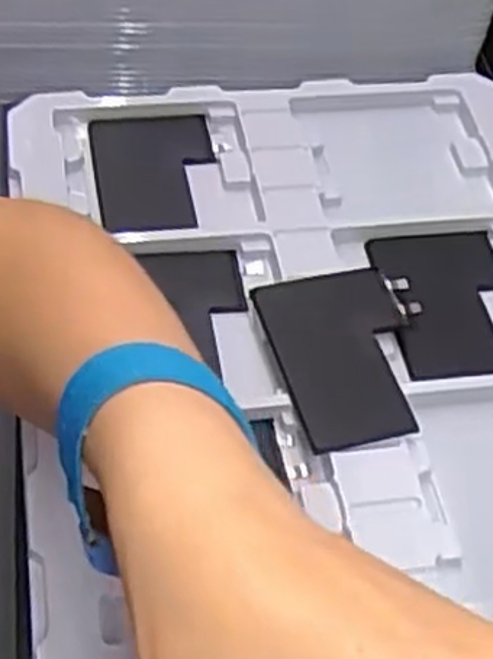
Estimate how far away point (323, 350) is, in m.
0.426
